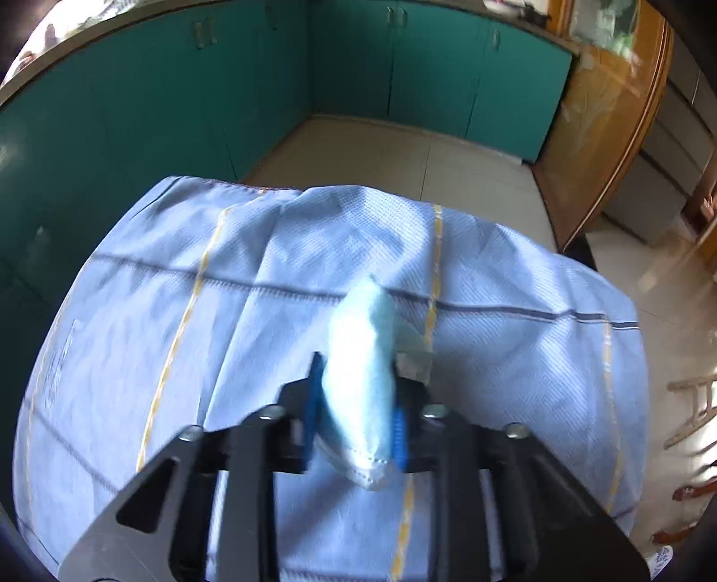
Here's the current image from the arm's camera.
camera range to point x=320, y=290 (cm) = 16
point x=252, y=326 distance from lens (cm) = 15
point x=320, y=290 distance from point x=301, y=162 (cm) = 108
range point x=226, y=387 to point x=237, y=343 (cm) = 3
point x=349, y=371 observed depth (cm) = 9
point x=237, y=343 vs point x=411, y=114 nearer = point x=237, y=343
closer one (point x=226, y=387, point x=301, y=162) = point x=226, y=387
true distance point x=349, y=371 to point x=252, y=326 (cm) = 8
